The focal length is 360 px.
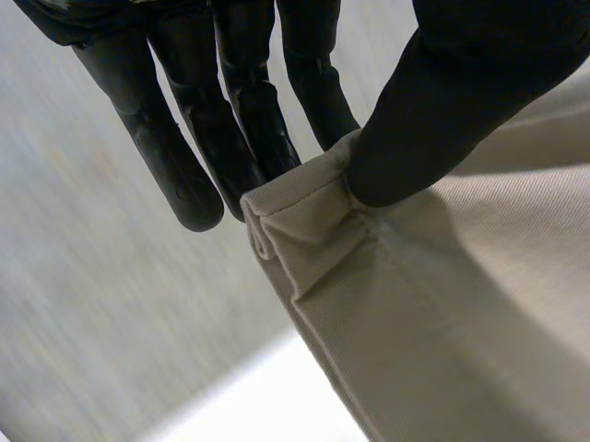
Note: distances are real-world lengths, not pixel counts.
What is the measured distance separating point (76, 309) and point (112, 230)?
0.132m

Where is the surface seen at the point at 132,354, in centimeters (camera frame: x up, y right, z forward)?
(-20.9, -26.2, 57.6)

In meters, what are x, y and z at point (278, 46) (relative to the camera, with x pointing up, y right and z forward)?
(0.310, -0.030, 0.628)

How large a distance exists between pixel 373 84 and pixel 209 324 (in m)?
0.534

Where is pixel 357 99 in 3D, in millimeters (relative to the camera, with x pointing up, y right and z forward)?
(234, 115, 680)

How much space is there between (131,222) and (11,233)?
0.161m

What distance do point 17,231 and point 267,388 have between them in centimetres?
42.7

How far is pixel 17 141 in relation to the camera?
51.3 centimetres

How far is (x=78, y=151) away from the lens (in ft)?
1.766

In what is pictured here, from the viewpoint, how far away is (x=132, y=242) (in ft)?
1.863

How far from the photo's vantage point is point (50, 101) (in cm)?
52.3

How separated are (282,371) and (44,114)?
51.4 cm

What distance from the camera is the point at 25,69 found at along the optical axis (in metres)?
0.512

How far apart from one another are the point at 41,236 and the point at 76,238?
0.046 meters

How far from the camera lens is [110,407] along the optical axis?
1.866ft

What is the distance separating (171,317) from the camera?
1.943 feet

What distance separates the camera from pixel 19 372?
0.530 m

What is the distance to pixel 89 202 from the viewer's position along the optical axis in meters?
0.547
